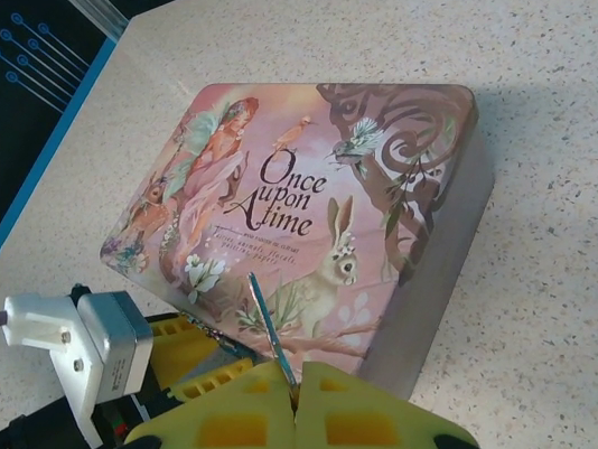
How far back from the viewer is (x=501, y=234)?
11.10 inches

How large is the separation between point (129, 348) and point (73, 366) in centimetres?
3.0

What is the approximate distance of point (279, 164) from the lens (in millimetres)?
290

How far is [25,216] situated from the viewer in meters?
0.656

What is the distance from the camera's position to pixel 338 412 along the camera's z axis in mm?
72

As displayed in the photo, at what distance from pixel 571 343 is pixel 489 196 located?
0.343 feet

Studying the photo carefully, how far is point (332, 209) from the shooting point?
0.821 ft

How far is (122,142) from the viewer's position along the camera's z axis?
0.601 meters

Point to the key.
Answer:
(269, 327)

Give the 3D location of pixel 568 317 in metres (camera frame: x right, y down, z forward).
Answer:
(0.148, 0.051, 0.242)

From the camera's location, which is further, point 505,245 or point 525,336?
point 505,245

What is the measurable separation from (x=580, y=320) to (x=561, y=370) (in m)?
0.029

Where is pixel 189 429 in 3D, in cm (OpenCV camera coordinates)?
(-1.7, 3.1, 6.6)

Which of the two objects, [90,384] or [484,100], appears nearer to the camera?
[90,384]

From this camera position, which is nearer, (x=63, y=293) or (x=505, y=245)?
(x=505, y=245)

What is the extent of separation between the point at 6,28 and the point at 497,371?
86.7 cm

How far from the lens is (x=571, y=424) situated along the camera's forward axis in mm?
220

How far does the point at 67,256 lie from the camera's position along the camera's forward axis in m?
0.537
